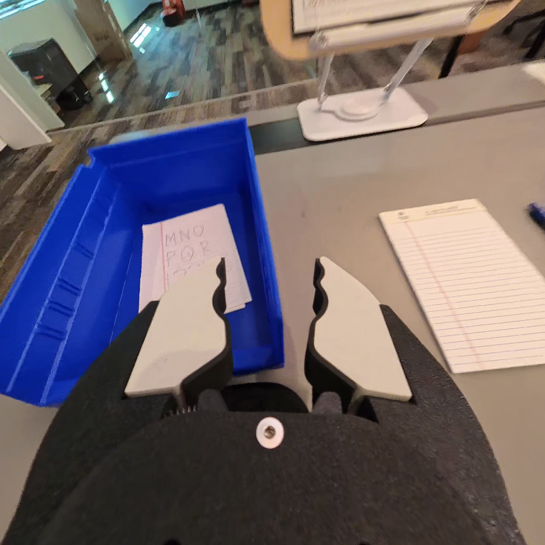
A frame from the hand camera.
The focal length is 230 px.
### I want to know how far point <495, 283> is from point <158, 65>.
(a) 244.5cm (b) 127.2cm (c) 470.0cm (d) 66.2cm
c

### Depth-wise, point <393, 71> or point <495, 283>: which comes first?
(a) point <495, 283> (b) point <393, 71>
a

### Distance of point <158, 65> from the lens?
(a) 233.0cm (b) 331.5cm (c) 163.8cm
b

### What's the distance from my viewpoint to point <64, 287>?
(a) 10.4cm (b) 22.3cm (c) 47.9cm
b

